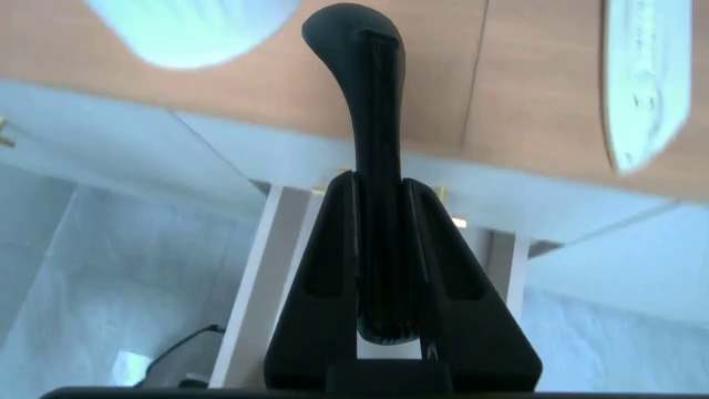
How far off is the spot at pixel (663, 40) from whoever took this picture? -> approx. 9.5 inches
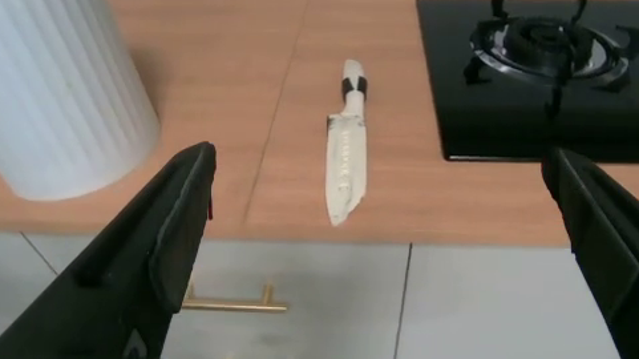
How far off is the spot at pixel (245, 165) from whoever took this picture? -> approx. 18.4 inches
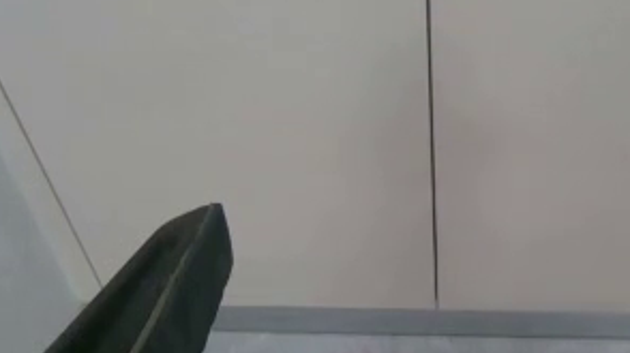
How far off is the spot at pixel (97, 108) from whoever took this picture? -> approx. 28.7 inches
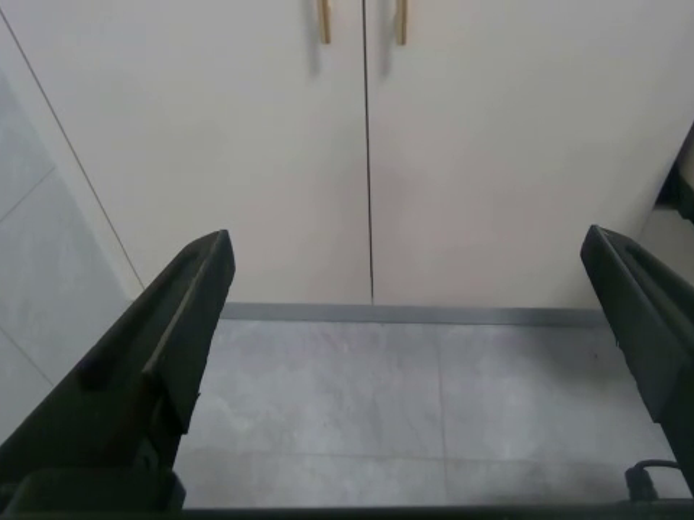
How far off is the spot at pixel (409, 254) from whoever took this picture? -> approx. 30.0 inches
